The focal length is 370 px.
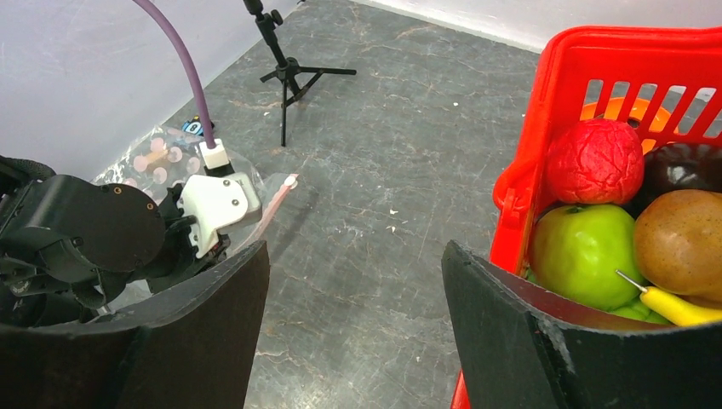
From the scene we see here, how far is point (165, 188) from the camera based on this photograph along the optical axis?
613 millimetres

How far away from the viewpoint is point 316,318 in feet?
1.445

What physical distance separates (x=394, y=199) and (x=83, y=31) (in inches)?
23.61

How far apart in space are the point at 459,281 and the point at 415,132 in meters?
0.448

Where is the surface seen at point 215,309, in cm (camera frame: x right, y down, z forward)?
(-3.6, 2.6, 9.2)

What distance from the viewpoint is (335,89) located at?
63.7 centimetres

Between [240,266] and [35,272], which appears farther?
[35,272]

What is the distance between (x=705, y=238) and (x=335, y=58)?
0.612 meters

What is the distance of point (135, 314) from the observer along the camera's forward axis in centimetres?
7.6

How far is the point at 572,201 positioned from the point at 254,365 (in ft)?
1.228

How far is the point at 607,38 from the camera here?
0.240m

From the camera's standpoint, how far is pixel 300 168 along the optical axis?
56.6 cm

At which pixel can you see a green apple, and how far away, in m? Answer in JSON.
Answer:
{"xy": [578, 256], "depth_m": 0.248}

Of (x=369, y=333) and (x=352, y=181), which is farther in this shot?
(x=352, y=181)

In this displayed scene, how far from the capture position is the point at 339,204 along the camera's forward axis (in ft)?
1.690

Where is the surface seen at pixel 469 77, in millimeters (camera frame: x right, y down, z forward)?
(174, -201, 578)

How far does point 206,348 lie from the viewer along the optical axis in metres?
0.087

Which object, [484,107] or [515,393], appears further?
[484,107]
